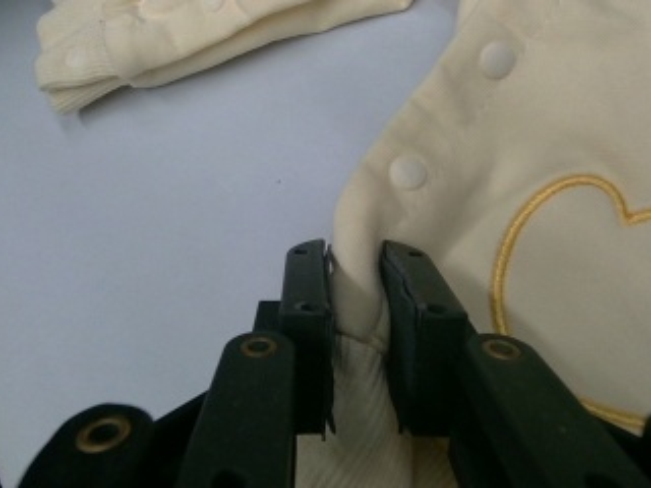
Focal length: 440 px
which is nearer, the gold heart located at (611, 275) or the surface at (413, 21)
Options: the gold heart located at (611, 275) | the surface at (413, 21)
the gold heart located at (611, 275)
Not the pixel distance, the real one: how far is the surface at (332, 86) from the gold heart located at (611, 275)?
Options: 4.1in | 5.9in | 12.0in | 8.4in
4.1in
Please report the distance between the lens and the surface at (255, 198).
Options: 23.8in | 5.9in | 11.8in | 2.9in
5.9in
i need the depth for the surface at (332, 86)
Options: 3.0in | 1.5in | 6.1in
6.1in
I need the actual distance from the surface at (452, 167) to the surface at (645, 228), not the on-screen one.
Options: 1.6in | 2.7in | 4.6in
1.6in
Is the surface at (350, 438) in excess of 1.5in from the lens?
Options: Yes | No
Yes
